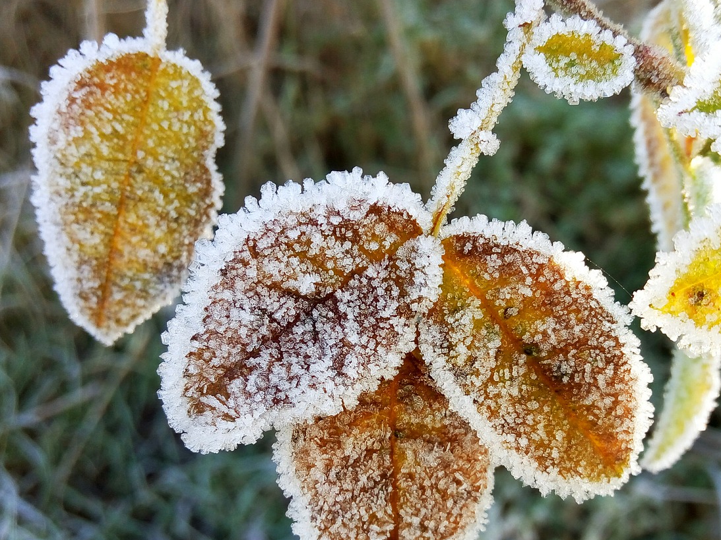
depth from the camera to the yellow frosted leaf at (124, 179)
12.9 cm.
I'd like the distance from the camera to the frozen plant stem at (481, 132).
11.2 cm.
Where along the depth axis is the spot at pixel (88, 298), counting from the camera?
13.1 cm.
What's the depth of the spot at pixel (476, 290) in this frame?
11.5 cm.
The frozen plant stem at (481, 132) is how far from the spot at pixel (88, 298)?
5.8 cm.
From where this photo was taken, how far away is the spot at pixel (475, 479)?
12.1 cm.
